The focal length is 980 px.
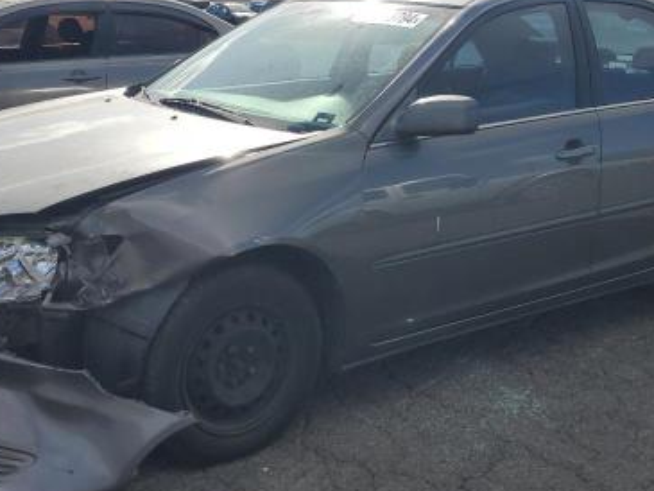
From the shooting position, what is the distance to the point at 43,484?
2.90 metres

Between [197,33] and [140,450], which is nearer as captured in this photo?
[140,450]

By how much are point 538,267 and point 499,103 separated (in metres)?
0.70

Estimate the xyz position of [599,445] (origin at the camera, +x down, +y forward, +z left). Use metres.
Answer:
(0.72, 3.54, -0.98)

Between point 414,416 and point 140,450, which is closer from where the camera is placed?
point 140,450

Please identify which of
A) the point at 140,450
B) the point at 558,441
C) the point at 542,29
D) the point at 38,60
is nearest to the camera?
the point at 140,450

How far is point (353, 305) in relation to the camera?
11.4 ft

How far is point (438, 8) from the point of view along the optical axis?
4005mm

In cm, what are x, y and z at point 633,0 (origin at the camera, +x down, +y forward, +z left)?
(-116, 462, -145)

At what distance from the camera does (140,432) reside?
2.96 m

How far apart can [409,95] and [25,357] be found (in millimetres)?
1657

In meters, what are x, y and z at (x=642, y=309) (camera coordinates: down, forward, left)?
(0.33, 5.05, -1.63)

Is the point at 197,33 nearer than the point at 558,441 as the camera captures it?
No

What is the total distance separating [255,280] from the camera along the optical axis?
3197 millimetres

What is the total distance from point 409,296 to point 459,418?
510 mm

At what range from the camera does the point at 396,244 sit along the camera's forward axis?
3.54 metres

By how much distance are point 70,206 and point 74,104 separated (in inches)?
55.5

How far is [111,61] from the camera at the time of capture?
7.02 m

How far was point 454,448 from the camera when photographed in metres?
3.47

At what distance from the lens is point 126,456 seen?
9.61 feet

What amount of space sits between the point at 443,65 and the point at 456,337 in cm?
122

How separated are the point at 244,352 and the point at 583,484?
121 centimetres

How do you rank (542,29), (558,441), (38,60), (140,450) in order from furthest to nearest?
(38,60) > (542,29) > (558,441) > (140,450)
